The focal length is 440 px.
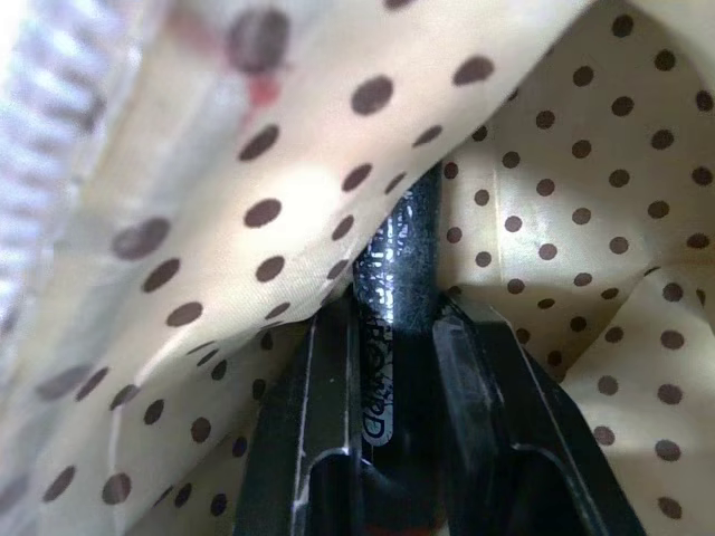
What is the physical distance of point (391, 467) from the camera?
86mm

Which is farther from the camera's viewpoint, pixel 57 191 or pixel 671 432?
pixel 671 432

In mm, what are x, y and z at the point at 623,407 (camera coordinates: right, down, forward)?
(60, 31, 96)

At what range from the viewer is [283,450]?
0.061 meters

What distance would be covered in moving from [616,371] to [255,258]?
8.5 centimetres

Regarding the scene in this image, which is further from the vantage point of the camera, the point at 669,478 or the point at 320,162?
the point at 669,478

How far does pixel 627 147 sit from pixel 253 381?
0.089 metres

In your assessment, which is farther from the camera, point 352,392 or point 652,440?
point 652,440

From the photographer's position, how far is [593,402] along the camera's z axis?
0.099m

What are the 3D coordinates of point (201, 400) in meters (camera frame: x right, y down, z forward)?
(-0.027, 0.024, 0.079)

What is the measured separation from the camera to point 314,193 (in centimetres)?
6.2

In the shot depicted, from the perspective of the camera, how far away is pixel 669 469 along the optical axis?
0.289 ft

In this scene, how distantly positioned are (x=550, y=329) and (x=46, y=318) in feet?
0.333

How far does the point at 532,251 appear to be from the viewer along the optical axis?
10.1 centimetres

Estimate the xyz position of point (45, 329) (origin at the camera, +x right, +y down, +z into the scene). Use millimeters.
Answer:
(-44, 9, 63)

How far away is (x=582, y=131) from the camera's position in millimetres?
91

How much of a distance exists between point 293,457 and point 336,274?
33 millimetres

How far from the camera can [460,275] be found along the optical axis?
107 mm

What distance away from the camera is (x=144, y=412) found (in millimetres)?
71

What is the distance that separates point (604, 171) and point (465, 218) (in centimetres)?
3.1

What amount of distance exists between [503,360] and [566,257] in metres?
0.043
